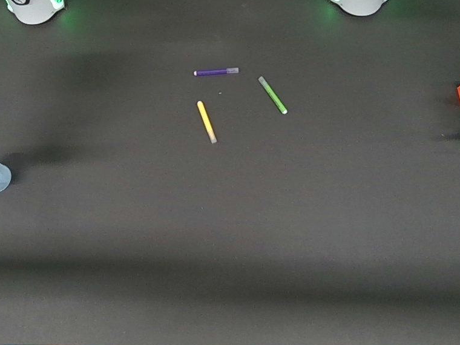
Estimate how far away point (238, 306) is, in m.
0.957
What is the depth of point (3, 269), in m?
1.004
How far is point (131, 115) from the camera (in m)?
1.140
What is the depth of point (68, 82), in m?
1.191
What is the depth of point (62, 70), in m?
1.204
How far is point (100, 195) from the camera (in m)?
1.064
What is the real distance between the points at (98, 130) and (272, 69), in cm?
53.8
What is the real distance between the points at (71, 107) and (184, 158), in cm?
37.2
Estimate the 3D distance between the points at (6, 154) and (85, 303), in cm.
46.9
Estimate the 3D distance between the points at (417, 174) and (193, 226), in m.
0.608
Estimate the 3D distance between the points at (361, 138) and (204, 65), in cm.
49.2
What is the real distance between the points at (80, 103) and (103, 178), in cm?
24.4
